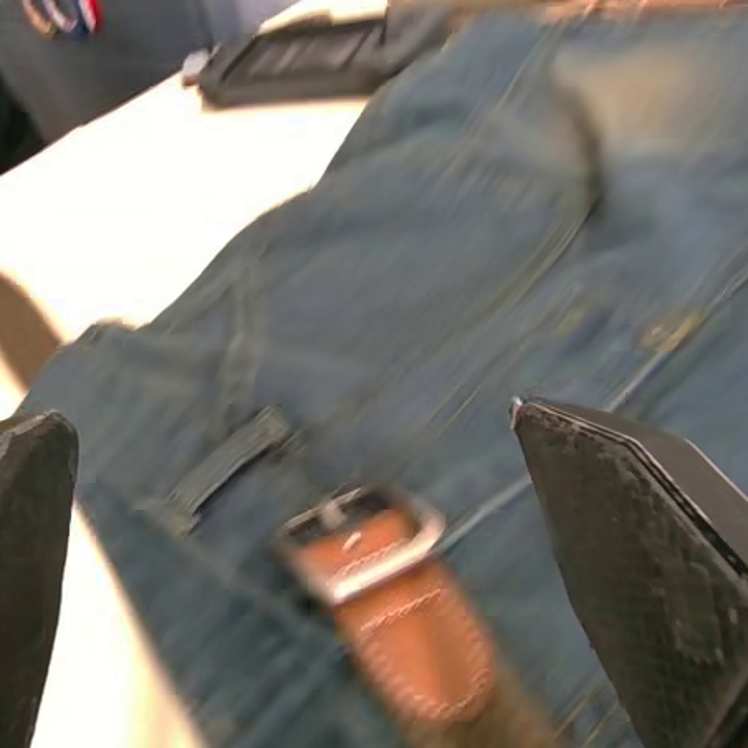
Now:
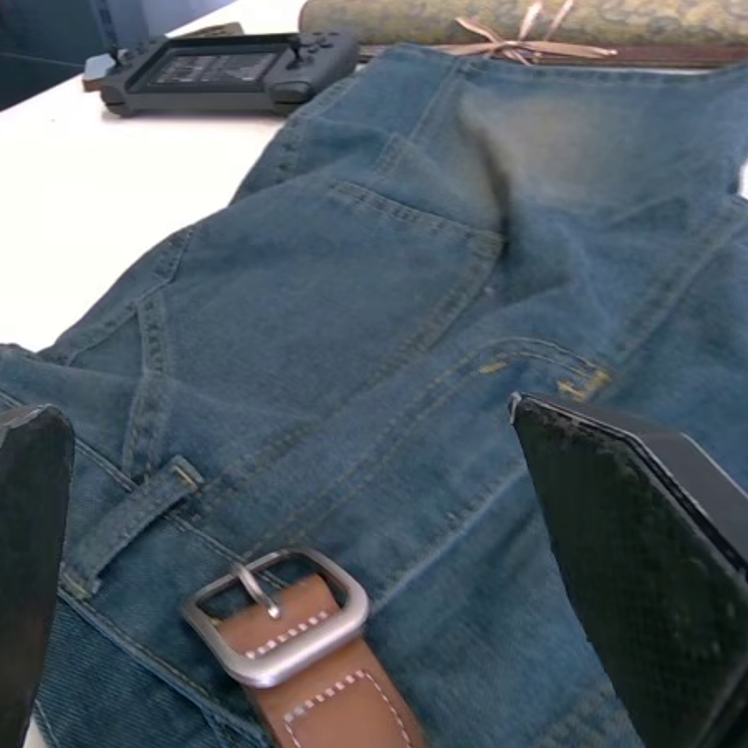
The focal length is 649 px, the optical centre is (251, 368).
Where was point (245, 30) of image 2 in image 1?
[334, 15]
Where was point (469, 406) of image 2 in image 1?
[550, 356]
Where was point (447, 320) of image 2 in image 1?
[532, 276]
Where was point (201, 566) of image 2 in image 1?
[288, 503]
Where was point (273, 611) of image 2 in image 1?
[352, 539]
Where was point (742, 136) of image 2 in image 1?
out of view
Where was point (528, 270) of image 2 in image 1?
[616, 225]
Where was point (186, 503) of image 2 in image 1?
[274, 450]
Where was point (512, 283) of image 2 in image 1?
[599, 238]
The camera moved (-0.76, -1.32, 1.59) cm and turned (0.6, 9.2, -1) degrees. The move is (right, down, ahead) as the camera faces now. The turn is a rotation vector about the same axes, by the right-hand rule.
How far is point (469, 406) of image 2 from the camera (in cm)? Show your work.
In image 1: (550, 356)
Lens distortion: small
Corrected for the turn = (550, 356) rotated by (-0.6, -9.2, 1) degrees = (431, 367)
Shift in y = 367 − 406 = -39 px
Pixels from centre = 367 − 368 = -1 px
Depth = (focal length × move down − pixels from centre × move ahead) / shift = (649 × (-1.32) − (-1) × 1.59) / (-39) = (-856.68 − (-1.59)) / (-39) = -855.09 / (-39) = 21.9 cm
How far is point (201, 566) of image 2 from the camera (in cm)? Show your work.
In image 1: (288, 503)
Lens distortion: small
Corrected for the turn = (288, 503) rotated by (-0.6, -9.2, 1) degrees = (181, 510)
Shift in y = 510 − 566 = -56 px
Pixels from centre = 510 − 368 = 142 px
Depth = (focal length × move down − pixels from centre × move ahead) / shift = (649 × (-1.32) − 142 × 1.59) / (-56) = (-856.68 − 225.78) / (-56) = -1082.46 / (-56) = 19.3 cm
